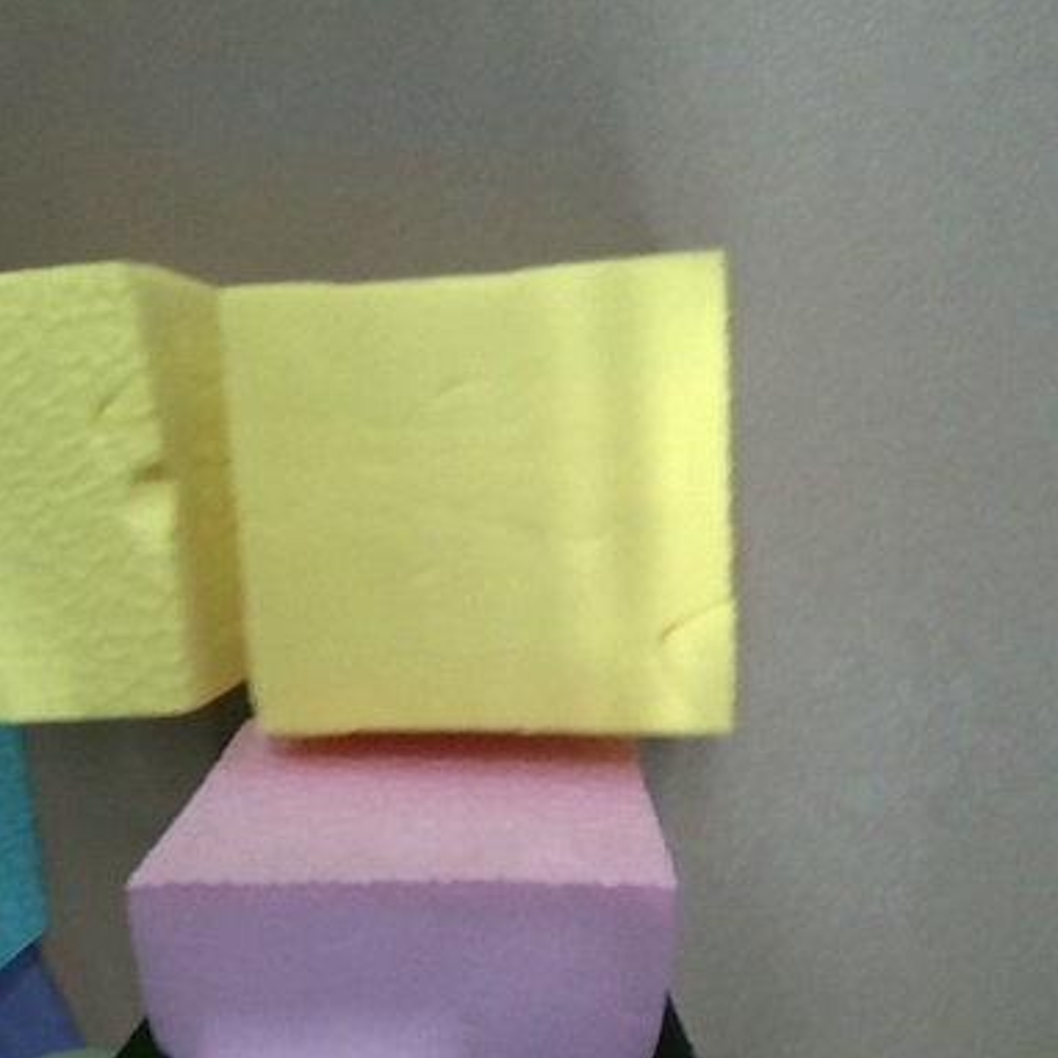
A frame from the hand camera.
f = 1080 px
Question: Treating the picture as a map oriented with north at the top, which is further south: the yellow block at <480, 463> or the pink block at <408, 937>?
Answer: The pink block.

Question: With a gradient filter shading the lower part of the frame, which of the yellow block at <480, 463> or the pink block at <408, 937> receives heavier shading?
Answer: The pink block.

